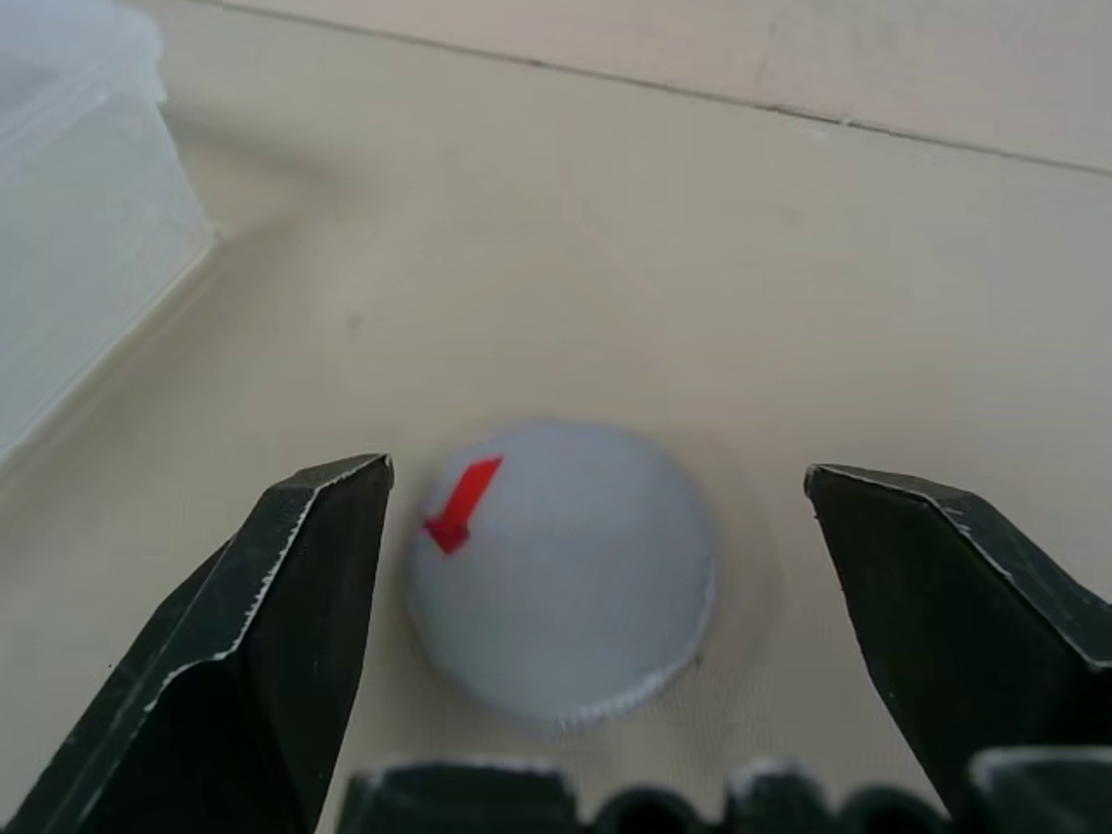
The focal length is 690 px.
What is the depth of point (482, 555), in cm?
9.8
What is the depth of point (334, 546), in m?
0.076
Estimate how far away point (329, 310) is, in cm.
14.4
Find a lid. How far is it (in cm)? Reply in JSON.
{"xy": [562, 565], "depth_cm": 9.6}
